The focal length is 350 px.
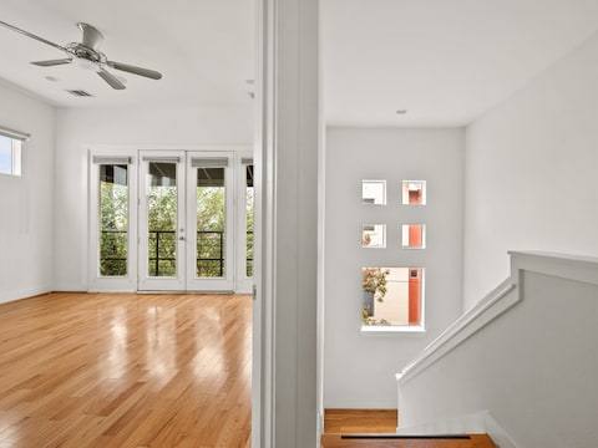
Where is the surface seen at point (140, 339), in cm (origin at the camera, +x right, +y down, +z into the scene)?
(-144, 106, 342)

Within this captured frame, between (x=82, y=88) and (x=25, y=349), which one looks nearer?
(x=25, y=349)

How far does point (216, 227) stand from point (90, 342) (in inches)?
98.9

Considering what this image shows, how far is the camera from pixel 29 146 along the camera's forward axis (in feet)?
17.3

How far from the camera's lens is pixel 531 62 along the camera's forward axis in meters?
2.76

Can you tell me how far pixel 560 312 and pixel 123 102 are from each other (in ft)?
19.3

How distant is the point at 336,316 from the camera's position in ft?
16.6

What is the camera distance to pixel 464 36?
8.15 ft

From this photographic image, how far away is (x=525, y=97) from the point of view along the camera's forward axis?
126 inches

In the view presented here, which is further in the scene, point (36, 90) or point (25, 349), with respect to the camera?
point (36, 90)

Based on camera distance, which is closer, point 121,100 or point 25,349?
point 25,349

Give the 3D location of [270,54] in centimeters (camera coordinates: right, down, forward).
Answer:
(-7, -46, 96)

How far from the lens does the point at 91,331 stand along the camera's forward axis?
3.65m

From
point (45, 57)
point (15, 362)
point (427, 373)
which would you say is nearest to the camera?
point (427, 373)

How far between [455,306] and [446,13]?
3920 mm

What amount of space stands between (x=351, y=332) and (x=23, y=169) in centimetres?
505

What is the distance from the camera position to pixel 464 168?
15.8 feet

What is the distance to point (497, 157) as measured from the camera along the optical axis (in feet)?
12.4

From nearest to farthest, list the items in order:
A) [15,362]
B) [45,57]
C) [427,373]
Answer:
[427,373]
[15,362]
[45,57]

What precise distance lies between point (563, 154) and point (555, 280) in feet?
6.54

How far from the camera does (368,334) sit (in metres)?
4.97

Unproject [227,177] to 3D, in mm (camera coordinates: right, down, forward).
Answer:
(-1064, -717, 5527)

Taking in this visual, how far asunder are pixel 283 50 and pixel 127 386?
2360 mm
